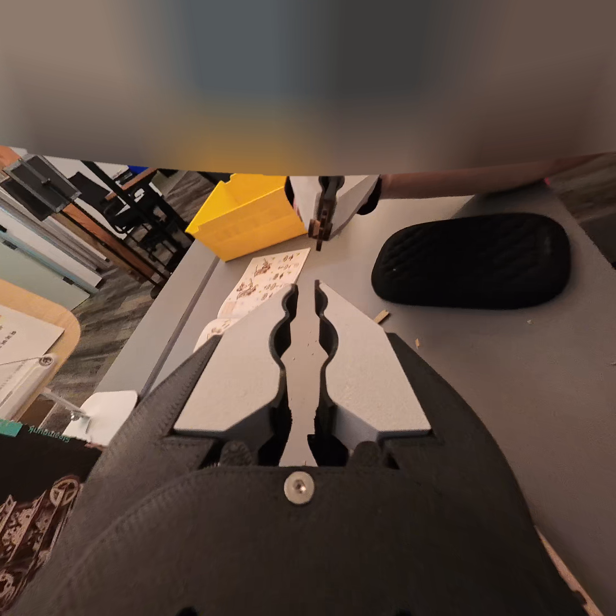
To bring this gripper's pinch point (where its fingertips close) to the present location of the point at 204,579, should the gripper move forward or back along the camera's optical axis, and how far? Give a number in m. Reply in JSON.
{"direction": "back", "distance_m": 0.113}

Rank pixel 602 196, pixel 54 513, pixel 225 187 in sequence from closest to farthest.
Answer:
pixel 54 513 → pixel 225 187 → pixel 602 196

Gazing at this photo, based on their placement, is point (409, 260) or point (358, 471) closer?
point (358, 471)

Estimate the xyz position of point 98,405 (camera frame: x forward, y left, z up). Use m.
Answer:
(0.457, 0.371, -0.172)

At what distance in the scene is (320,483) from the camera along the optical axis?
5.1cm

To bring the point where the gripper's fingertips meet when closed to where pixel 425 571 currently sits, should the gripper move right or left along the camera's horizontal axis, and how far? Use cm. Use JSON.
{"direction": "right", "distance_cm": 1.9}

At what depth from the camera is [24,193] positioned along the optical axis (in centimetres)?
175.0

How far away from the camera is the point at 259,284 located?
465 mm

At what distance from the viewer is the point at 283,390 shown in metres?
0.074

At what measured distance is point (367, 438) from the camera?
0.064 meters

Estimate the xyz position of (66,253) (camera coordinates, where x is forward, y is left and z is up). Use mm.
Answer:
(3448, 3221, 725)

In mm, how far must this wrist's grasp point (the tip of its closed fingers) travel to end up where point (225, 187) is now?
616

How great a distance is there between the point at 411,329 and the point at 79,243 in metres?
5.097

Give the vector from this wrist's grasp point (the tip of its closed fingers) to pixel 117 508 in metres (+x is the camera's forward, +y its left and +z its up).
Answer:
(-0.102, 0.037, -0.054)

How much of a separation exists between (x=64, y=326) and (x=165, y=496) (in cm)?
43.5

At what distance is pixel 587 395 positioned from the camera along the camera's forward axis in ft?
0.603

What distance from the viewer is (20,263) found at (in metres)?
3.075

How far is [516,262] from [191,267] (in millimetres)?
656

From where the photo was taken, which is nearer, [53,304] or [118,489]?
[118,489]

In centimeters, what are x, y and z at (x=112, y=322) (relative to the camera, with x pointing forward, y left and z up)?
(262.0, 197.9, -14.8)

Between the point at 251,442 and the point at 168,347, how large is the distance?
0.476 m

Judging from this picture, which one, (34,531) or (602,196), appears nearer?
(34,531)

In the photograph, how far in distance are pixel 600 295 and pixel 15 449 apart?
21.61 inches

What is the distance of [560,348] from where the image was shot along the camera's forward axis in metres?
0.208

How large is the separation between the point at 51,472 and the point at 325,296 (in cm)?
35.9

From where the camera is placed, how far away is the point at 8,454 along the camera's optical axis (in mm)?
245

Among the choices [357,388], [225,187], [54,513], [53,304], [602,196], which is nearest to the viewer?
[357,388]
